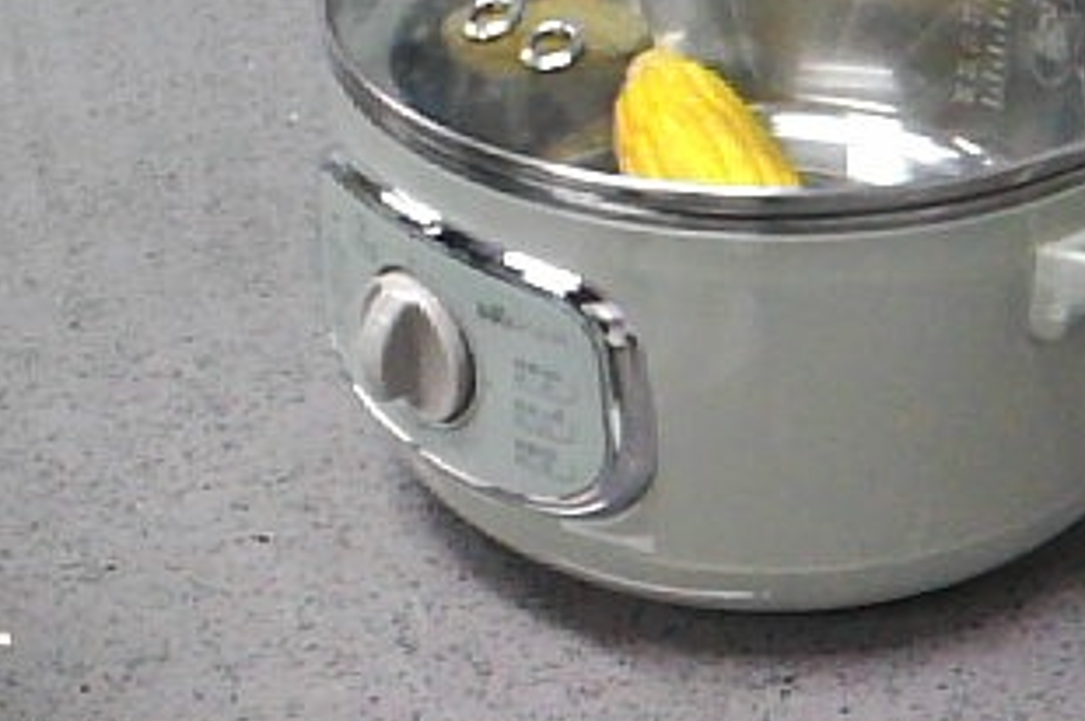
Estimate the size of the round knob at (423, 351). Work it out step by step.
Real size ≈ 3.3 cm
Opposite edges: (360, 318), (475, 379)
Apparent size = sqrt((475 - 360)^2 + (379 - 318)^2) = 130 px
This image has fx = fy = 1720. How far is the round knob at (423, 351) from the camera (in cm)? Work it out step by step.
Distance from the camera = focal length * real size / apparent size = 1720 * 3.3 / 130 = 43.7 cm
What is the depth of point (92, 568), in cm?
48.9
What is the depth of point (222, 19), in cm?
75.7
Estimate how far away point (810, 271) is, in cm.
37.8
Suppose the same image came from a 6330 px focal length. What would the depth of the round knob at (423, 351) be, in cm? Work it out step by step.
Distance from the camera = focal length * real size / apparent size = 6330 * 3.3 / 130 = 160.7 cm
